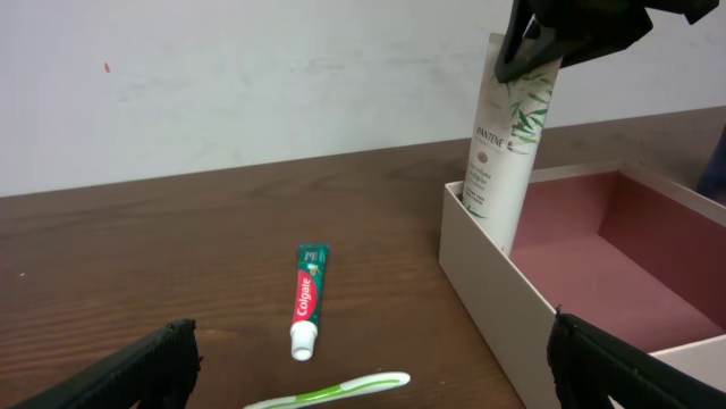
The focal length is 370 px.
Q1. Suppose the image is a map with north at the bottom. Is the toothbrush at (377, 382) north of the toothpaste tube at (311, 251)?
A) yes
B) no
A1. A)

Q2. If a torch held at the camera lights two identical objects, which ends up lit more weakly, the toothbrush at (377, 382) or the toothpaste tube at (311, 251)?
A) the toothbrush
B) the toothpaste tube
A2. B)

